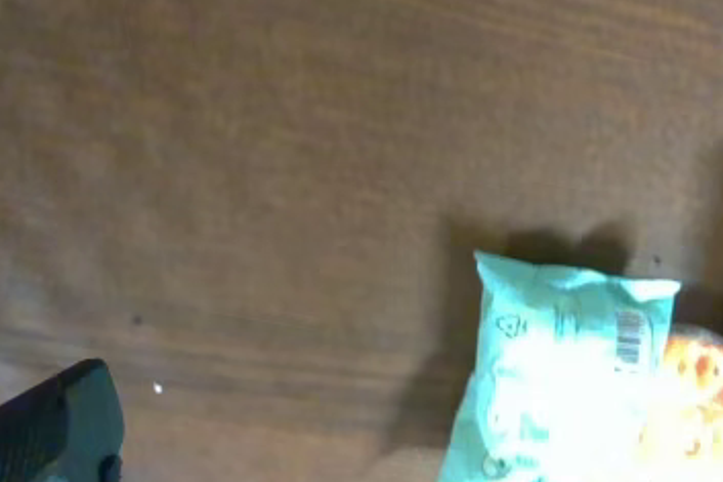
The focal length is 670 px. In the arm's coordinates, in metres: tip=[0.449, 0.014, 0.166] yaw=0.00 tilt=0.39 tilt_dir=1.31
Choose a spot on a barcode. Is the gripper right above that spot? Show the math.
Barcode: pixel (629, 323)
Where the gripper would land: (403, 207)
Offset right in the picture ≈ 0.085 m
Offset up in the picture ≈ -0.040 m
Picture right, in the arm's axes = (cos(yaw), sin(yaw)) = (cos(0.00), sin(0.00)) = (1.000, 0.000)
Picture up, in the arm's axes = (-sin(yaw), cos(yaw)) = (0.000, 1.000)
Move = offset right × picture right + offset up × picture up = 0.085 × (1.000, 0.000) + (-0.040) × (0.000, 1.000) = (0.085, -0.040) m
New position = tip + move = (0.449, 0.014) + (0.085, -0.040) = (0.534, -0.026) m
Length of the move = √(0.085² + (-0.040)²) = 0.094 m
Lined up (within 0.02 m)? 0.094 ≥ 0.02, so no
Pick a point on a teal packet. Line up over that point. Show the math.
Teal packet: pixel (543, 466)
Where the gripper would land: (403, 207)
Offset right in the picture ≈ 0.052 m
Offset up in the picture ≈ -0.094 m
Picture right, in the arm's axes = (cos(yaw), sin(yaw)) = (cos(0.00), sin(0.00)) = (1.000, 0.000)
Picture up, in the arm's axes = (-sin(yaw), cos(yaw)) = (0.000, 1.000)
Move = offset right × picture right + offset up × picture up = 0.052 × (1.000, 0.000) + (-0.094) × (0.000, 1.000) = (0.052, -0.094) m
New position = tip + move = (0.449, 0.014) + (0.052, -0.094) = (0.501, -0.080) m
Length of the move = √(0.052² + (-0.094)²) = 0.107 m
Lined up already (within 0.02 m)? 0.107 ≥ 0.02, so no
